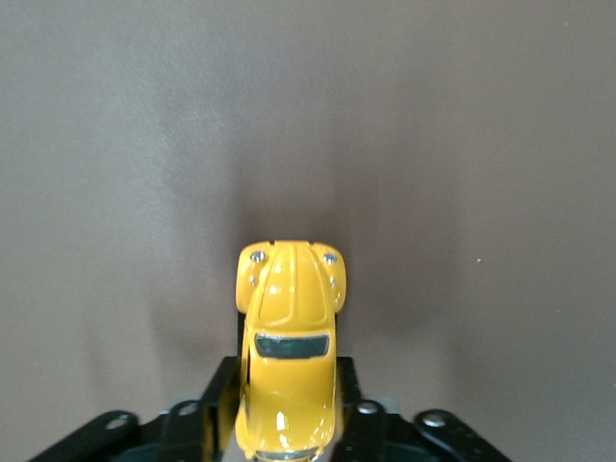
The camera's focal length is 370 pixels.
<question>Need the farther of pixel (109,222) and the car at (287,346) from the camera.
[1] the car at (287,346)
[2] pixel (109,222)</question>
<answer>2</answer>
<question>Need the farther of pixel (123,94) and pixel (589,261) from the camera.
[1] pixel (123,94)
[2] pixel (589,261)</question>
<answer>2</answer>
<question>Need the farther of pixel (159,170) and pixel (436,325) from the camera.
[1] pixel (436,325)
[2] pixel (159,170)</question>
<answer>1</answer>
